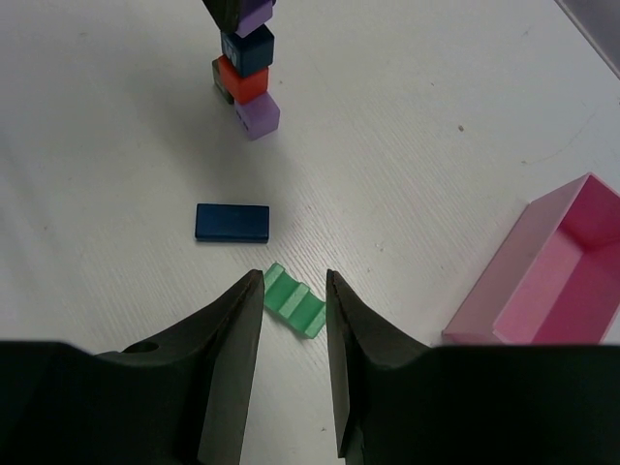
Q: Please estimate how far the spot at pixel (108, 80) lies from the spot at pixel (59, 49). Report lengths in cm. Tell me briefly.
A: Around 5.4 cm.
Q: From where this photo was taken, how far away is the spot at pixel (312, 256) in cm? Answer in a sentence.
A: It's 33.0 cm away.
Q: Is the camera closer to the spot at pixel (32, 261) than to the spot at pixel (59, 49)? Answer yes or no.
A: Yes
